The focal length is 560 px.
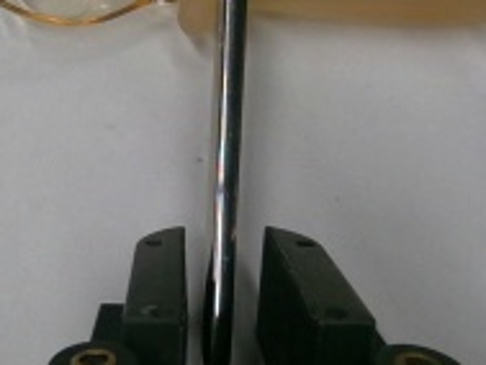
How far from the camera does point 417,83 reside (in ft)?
0.452

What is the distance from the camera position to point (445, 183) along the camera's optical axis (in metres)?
0.127

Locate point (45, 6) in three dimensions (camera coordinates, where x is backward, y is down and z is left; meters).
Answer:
(-0.140, -0.045, 0.050)

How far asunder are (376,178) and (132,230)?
54 millimetres

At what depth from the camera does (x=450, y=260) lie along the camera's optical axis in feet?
0.393

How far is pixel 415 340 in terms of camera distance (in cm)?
11.2

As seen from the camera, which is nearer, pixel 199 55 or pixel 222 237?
pixel 222 237

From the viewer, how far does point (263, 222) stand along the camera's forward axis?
119 mm

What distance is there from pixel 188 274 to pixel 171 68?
0.058 m

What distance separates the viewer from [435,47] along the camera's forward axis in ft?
0.468

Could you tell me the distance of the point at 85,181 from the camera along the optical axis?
4.76 inches

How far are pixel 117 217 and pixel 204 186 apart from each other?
0.020 metres

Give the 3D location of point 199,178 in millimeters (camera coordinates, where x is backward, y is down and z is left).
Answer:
(-123, -1, 10)

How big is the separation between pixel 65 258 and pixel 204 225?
0.030m

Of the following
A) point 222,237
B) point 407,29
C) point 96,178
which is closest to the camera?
point 222,237

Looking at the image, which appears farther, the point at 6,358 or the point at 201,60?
the point at 201,60

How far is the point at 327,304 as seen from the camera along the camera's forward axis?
2.94 inches
